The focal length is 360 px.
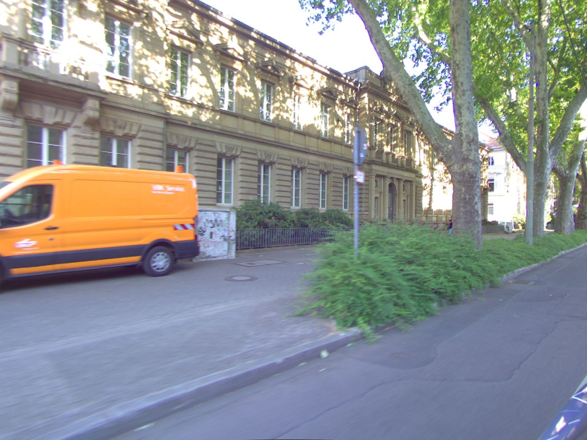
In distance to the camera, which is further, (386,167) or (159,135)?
(386,167)

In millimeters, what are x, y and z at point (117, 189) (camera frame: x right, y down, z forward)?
(-3782, -625, 7802)

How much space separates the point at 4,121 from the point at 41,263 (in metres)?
6.35

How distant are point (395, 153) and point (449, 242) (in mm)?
21020

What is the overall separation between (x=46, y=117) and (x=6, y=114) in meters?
1.05

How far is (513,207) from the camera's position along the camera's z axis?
194ft

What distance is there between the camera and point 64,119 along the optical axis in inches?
463

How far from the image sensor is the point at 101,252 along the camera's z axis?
7593 mm

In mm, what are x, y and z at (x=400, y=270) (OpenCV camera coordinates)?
(1891, 859, 6451)

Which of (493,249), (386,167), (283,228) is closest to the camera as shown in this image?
(493,249)

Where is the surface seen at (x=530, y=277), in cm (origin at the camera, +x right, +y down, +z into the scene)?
(634, 148, 980)

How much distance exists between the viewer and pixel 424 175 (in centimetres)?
3325

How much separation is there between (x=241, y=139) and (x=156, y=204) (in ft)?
32.4

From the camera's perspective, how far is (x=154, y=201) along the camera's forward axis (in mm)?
8398

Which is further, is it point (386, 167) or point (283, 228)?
point (386, 167)

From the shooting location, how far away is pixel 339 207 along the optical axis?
65.5ft

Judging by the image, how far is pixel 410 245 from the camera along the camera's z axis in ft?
23.0

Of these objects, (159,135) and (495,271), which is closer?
(495,271)

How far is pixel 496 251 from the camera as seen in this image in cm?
988

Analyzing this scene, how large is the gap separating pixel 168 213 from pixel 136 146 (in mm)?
6199

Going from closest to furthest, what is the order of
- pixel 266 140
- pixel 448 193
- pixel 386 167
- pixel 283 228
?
pixel 283 228 → pixel 266 140 → pixel 386 167 → pixel 448 193

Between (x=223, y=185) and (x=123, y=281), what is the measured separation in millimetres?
10097

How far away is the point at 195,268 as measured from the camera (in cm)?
954
